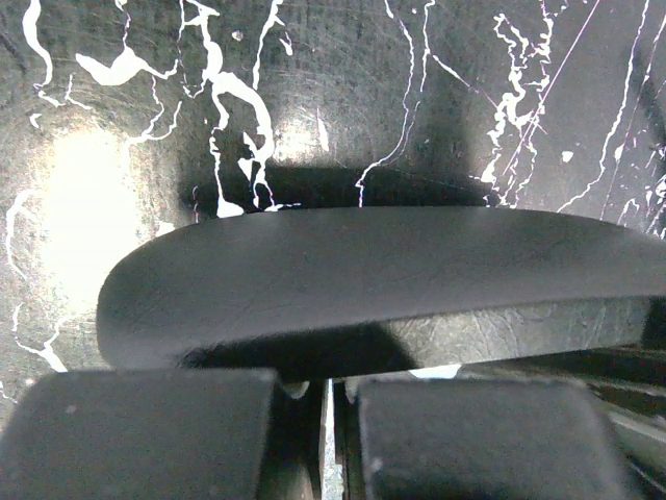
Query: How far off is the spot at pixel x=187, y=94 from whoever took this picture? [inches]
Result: roughly 4.6 inches
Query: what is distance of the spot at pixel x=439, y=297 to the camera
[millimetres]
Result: roughly 71 millimetres
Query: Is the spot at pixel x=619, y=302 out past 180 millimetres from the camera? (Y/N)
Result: N
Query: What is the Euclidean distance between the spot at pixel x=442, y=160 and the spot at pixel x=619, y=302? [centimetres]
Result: roughly 8.3 centimetres
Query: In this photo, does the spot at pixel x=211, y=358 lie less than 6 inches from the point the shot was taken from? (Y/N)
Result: Y
